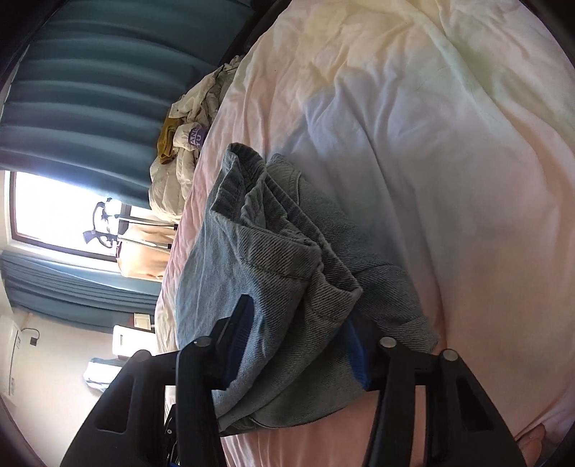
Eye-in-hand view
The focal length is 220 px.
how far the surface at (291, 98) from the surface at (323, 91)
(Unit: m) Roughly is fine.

0.07 m.

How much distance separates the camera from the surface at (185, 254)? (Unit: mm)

495 mm.

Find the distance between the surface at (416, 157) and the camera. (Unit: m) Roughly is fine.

0.14 m.

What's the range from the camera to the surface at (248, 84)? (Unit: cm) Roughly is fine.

36 cm.

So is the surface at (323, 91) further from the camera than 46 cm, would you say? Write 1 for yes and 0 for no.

0

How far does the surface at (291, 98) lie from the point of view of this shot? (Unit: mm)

286 mm.

